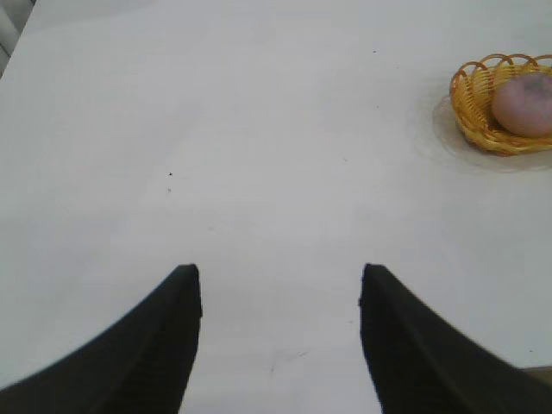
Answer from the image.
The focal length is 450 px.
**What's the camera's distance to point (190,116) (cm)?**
Roughly 47.0 centimetres.

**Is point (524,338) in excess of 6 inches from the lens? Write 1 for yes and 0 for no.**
1

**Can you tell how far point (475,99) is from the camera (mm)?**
It's roughly 450 millimetres from the lens.

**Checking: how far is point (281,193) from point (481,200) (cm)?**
About 18.5 centimetres apart.

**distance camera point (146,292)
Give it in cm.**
I'd estimate 35.8 centimetres.

